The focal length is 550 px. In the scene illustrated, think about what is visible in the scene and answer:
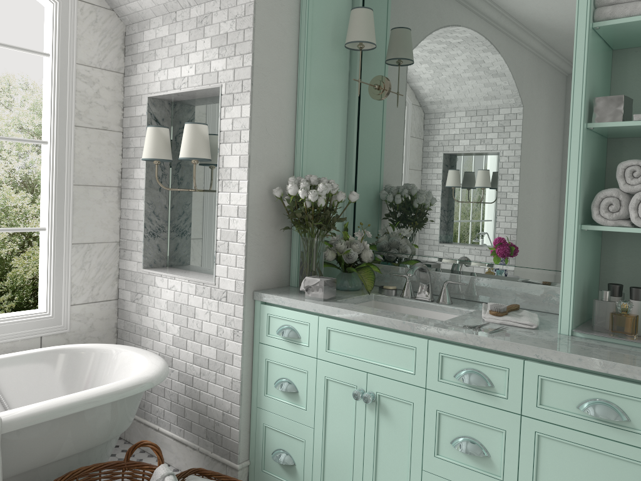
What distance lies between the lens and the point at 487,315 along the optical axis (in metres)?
2.48

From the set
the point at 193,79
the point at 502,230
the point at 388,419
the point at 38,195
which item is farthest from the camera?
the point at 38,195

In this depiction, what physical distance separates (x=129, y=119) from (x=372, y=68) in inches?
63.4

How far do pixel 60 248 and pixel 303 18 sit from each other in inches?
79.0

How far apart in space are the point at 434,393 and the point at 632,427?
74 centimetres

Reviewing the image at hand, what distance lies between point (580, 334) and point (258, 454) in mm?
1767

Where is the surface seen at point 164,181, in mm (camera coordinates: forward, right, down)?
(3624, -1016, -230)

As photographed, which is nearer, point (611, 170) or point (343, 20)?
point (611, 170)

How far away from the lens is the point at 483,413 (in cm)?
220

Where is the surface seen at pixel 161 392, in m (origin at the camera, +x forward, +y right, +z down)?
(3.41, -0.98, 1.08)

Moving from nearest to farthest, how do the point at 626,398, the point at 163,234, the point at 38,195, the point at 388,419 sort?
the point at 626,398 → the point at 388,419 → the point at 163,234 → the point at 38,195

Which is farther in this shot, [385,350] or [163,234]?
[163,234]

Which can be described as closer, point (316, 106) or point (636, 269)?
point (636, 269)

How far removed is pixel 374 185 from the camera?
3.38 meters

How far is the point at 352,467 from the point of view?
2599 millimetres

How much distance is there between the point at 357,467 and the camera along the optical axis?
2.58 m

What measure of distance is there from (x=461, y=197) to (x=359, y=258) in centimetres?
67

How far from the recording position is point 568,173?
226cm

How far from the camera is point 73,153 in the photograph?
342 cm

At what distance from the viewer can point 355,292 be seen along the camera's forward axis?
10.2ft

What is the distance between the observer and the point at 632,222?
222cm

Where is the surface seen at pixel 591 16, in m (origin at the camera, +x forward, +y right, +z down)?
(2.23, 1.09, -0.81)

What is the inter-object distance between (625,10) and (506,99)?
2.50ft
